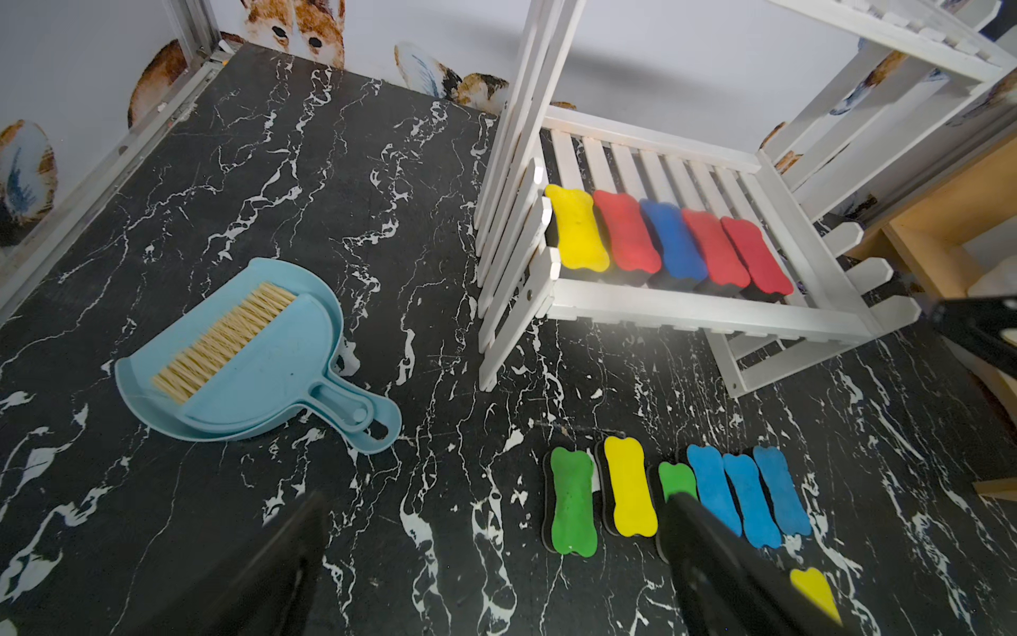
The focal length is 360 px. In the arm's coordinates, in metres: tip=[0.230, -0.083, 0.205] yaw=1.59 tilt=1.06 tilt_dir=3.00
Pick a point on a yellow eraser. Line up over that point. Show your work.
Yellow eraser: at (580, 246)
Spot straight below the gripper: (424, 538)
Gap right in the image ≈ 0.069 m
Gap up in the image ≈ 0.147 m
Image right, in the arm's axes = (cos(yaw), sin(yaw)) = (cos(1.59), sin(1.59)) = (-0.019, 1.000)
Image up, in the arm's axes = (-sin(yaw), cos(yaw)) = (-1.000, -0.019)
Move = gap right × image right + gap up × image up = 0.069 × (-0.019, 1.000) + 0.147 × (-1.000, -0.019) = (-0.148, 0.066) m
Target = tip + move = (0.230, -0.083) + (-0.148, 0.066) = (0.082, -0.017) m
Length of the move = √((-0.148)² + 0.066²) = 0.162 m
Lined up already (within 0.02 m)? 0.162 ≥ 0.02, so no
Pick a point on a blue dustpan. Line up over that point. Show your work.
Blue dustpan: at (280, 376)
Spot straight below the gripper: (424, 538)
Gap right in the image ≈ -0.120 m
Gap up in the image ≈ 0.098 m
Image right, in the arm's axes = (cos(yaw), sin(yaw)) = (cos(1.59), sin(1.59)) = (-0.019, 1.000)
Image up, in the arm's axes = (-sin(yaw), cos(yaw)) = (-1.000, -0.019)
Move = gap right × image right + gap up × image up = -0.120 × (-0.019, 1.000) + 0.098 × (-1.000, -0.019) = (-0.096, -0.122) m
Target = tip + move = (0.230, -0.083) + (-0.096, -0.122) = (0.134, -0.205) m
Length of the move = √((-0.096)² + (-0.122)²) = 0.155 m
Lined up already (within 0.02 m)? 0.155 ≥ 0.02, so no
